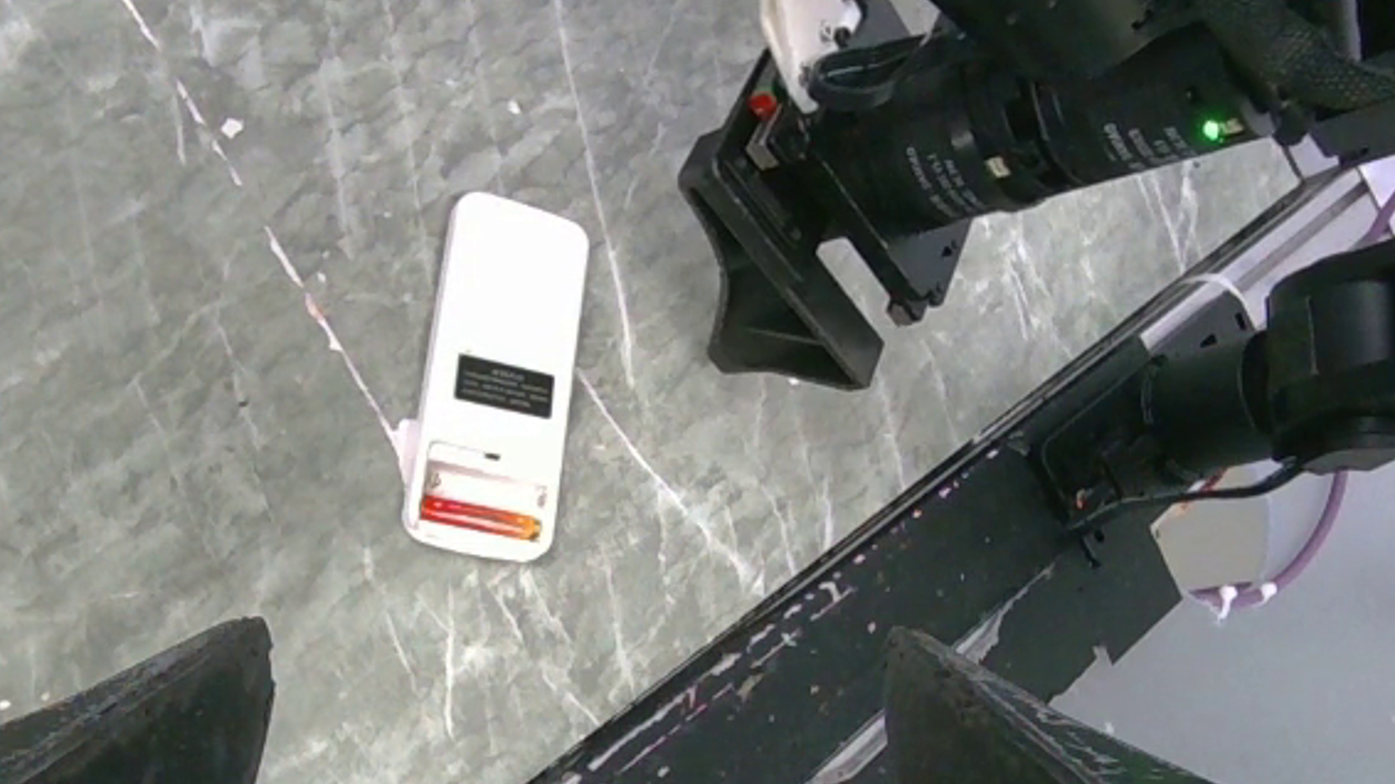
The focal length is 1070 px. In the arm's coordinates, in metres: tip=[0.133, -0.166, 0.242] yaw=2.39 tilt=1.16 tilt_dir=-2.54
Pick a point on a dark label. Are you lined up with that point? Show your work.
Dark label: pixel (499, 385)
Where the gripper would land if lowered vertically: (286, 708)
Gap right in the picture: about 0.062 m
Gap up in the picture: about 0.115 m
Picture right, in the arm's axes = (cos(yaw), sin(yaw)) = (cos(2.39), sin(2.39)) = (-0.731, 0.683)
Picture up, in the arm's axes = (-sin(yaw), cos(yaw)) = (-0.683, -0.731)
Move = gap right * picture right + gap up * picture up = 0.062 * (-0.731, 0.683) + 0.115 * (-0.683, -0.731) = (-0.124, -0.042) m
New position = tip + move = (0.133, -0.166) + (-0.124, -0.042) = (0.009, -0.208) m
Distance to move = sqrt((-0.124)^2 + (-0.042)^2) = 0.131 m
Lined up (within 0.02 m)? 0.131 >= 0.02, so no
